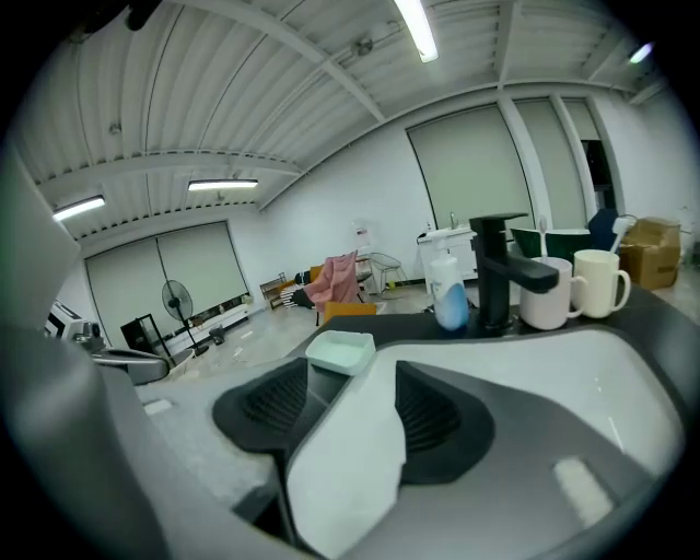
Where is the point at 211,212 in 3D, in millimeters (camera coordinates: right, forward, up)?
(-3422, 3140, 1668)

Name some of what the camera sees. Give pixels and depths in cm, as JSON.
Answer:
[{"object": "tray", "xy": [341, 351], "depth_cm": 30.1}, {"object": "bottle", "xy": [446, 294], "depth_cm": 23.9}]

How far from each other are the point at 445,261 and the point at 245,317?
4.593 metres

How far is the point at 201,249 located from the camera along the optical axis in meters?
3.099

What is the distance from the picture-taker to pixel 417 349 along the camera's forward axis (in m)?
0.259

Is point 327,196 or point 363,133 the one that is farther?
point 327,196

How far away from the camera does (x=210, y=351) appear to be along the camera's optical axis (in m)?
2.314

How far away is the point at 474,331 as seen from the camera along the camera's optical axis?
238mm

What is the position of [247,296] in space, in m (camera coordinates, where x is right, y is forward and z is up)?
(-2.662, 3.798, -0.402)

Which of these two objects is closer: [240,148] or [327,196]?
[240,148]

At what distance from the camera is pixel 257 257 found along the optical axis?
13.524ft

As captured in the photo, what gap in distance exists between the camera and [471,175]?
6.168 ft

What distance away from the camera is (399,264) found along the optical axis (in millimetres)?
2766

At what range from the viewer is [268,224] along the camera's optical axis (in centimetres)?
421.3

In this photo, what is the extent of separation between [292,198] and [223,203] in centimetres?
180.7

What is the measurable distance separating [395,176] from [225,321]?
4.518m

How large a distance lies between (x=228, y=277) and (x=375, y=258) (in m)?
3.635

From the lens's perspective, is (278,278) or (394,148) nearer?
(394,148)
